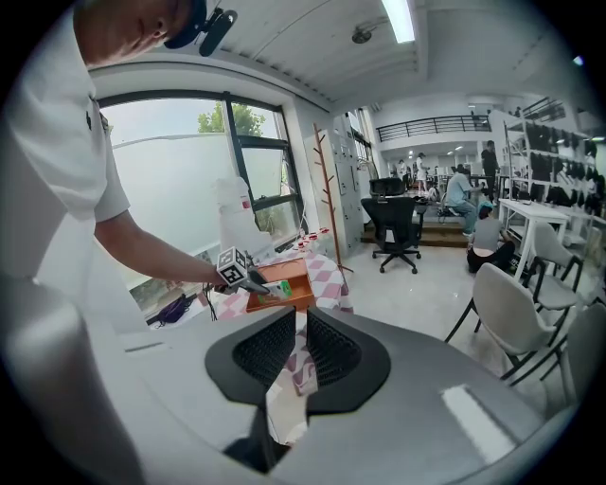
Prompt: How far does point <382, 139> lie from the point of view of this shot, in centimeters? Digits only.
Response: 556.5

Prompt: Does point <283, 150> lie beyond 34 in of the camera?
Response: yes

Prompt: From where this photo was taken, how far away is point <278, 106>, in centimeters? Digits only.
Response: 181.6

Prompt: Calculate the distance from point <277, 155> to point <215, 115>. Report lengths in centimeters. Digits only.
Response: 103.6

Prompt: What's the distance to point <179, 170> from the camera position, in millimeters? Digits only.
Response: 1039

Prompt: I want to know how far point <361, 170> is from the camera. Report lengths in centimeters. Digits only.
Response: 248.3

